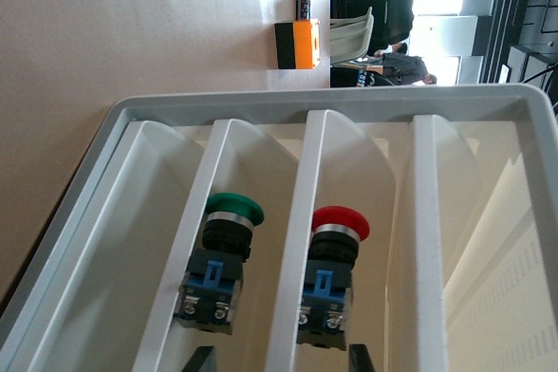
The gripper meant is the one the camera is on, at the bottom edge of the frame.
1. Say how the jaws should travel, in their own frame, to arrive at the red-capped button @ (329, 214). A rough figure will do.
right 2 centimetres, up 6 centimetres, forward 6 centimetres
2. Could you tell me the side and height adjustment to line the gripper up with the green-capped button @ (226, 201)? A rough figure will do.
left 4 centimetres, up 7 centimetres
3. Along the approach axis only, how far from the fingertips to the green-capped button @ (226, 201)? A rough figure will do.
approx. 6 centimetres
